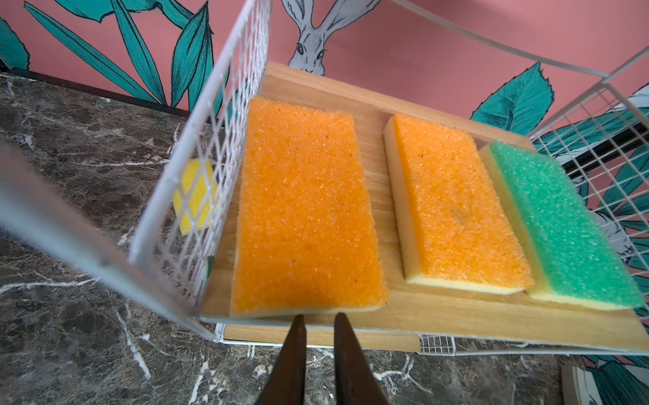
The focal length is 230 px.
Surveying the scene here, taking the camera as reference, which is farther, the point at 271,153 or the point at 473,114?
the point at 473,114

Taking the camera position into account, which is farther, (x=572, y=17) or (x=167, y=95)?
(x=167, y=95)

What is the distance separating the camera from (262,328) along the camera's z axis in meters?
0.305

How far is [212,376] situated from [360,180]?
303 millimetres

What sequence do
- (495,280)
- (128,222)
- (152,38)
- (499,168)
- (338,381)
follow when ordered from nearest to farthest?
(338,381) < (495,280) < (499,168) < (128,222) < (152,38)

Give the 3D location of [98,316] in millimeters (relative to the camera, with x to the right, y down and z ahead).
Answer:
(-266, 136, 274)

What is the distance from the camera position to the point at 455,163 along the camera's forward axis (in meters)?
0.161

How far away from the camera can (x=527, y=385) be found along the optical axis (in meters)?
0.386

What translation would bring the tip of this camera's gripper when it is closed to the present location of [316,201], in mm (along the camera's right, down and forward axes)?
(-1, -48, 21)

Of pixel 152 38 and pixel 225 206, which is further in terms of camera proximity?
pixel 152 38

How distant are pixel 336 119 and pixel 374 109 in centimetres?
6.7

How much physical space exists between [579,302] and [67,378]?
0.461 metres

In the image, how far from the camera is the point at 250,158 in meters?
0.119

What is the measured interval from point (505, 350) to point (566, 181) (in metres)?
0.357

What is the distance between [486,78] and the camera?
0.412 meters

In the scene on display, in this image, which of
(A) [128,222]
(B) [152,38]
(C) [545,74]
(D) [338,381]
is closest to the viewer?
(D) [338,381]

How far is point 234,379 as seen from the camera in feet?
0.927

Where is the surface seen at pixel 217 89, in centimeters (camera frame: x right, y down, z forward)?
(-3.1, -3.1, 7.1)

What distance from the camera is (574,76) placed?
1.316ft

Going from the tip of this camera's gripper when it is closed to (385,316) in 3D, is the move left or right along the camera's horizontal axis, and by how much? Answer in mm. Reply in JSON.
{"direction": "right", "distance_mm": 34}

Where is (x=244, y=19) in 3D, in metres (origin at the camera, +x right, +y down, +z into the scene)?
(-0.030, -0.067, 0.091)

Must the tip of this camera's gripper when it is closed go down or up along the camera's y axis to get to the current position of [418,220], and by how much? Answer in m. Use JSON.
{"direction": "up", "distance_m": 0.038}

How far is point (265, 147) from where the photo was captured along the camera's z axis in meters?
0.125

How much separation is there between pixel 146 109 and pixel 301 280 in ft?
1.628

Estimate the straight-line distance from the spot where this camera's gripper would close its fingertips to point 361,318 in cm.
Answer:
2.9

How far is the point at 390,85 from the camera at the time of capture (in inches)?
16.94

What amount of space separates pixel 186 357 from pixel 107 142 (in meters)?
0.342
